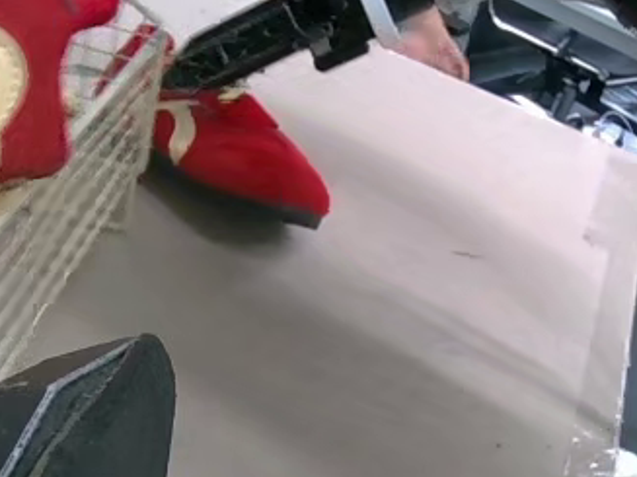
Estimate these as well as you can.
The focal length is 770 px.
i need the depth for the surface at (x=534, y=425)
A rough figure will do. Answer: Around 0.33 meters.
Please tell me the depth of the surface at (x=345, y=339) as seen from the camera. A rough figure will do. Answer: Around 0.35 meters.
Determine whether the surface at (x=154, y=368) or the surface at (x=571, y=145) is closer to the camera. Answer: The surface at (x=154, y=368).
